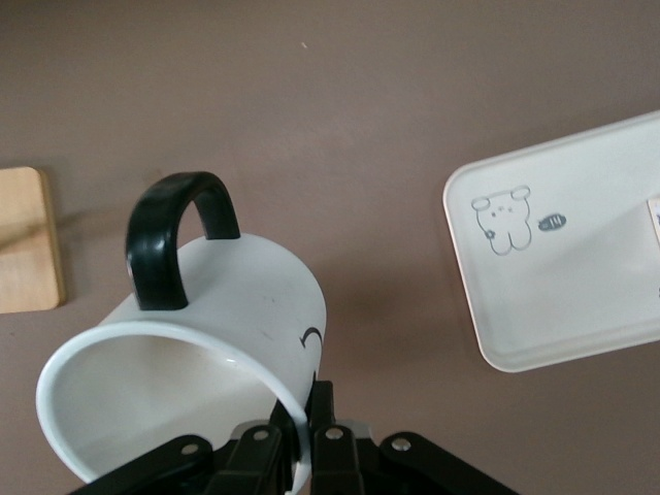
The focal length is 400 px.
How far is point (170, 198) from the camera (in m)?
0.124
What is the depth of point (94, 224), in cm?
44.5
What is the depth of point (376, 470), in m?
0.108
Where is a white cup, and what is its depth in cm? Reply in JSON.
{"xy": [200, 360], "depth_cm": 20.6}
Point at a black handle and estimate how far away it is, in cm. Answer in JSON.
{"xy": [152, 260], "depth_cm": 11.6}
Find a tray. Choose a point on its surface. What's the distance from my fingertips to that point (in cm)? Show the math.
Where the fingertips would meet: at (308, 403), depth ~ 16.4 cm
Tray: at (551, 219), depth ~ 40.4 cm
Ahead = object depth - fingertip depth = 40.4 - 16.4 = 24.0 cm
Right of the fingertips ~ 23.2 cm
Down from the fingertips ~ -9.6 cm
Total distance = sqrt(ahead**2 + right**2 + down**2) = sqrt(24.0**2 + 23.2**2 + (-9.6)**2) = 34.7 cm
